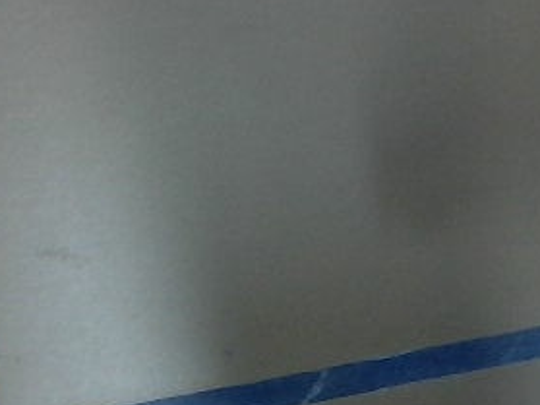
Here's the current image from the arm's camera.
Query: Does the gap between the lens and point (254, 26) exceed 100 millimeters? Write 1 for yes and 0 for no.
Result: 1
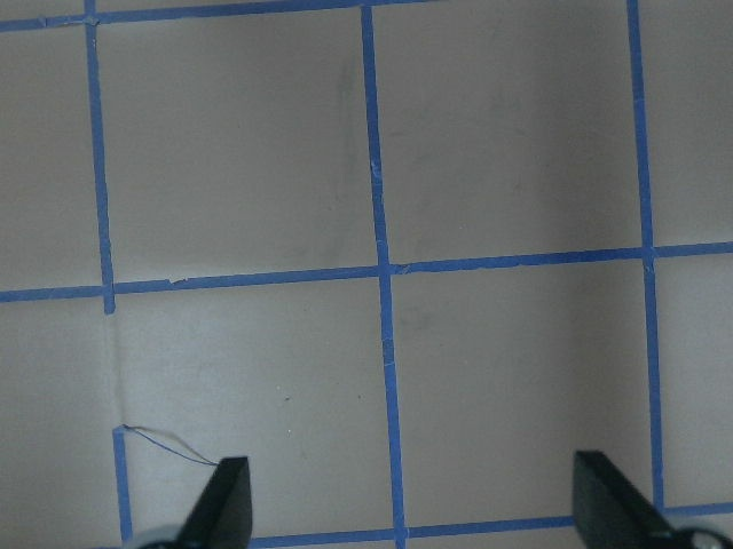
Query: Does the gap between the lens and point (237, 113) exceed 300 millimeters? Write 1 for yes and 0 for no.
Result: 1
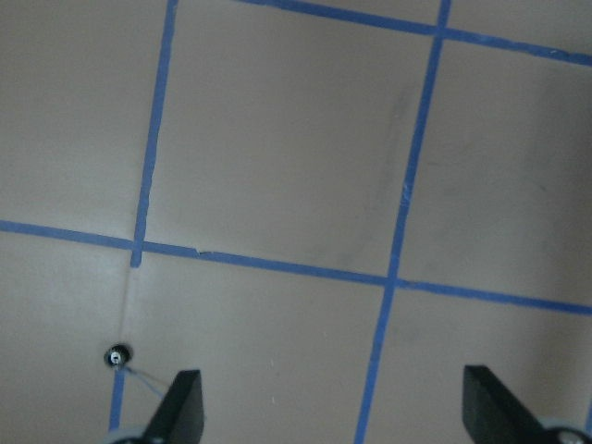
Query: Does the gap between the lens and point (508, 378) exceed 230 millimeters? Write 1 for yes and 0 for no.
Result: 1
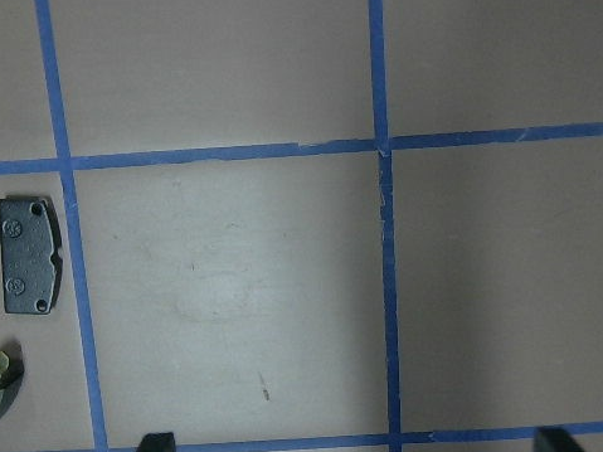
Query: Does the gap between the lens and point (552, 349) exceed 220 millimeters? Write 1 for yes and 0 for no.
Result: 1
